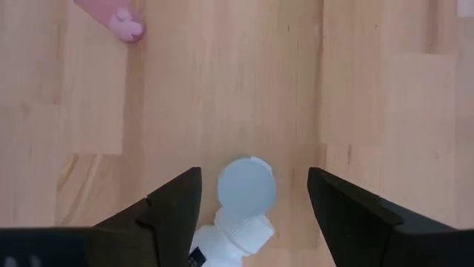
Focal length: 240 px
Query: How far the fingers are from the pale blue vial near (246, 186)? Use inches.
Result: That's about 0.3 in.
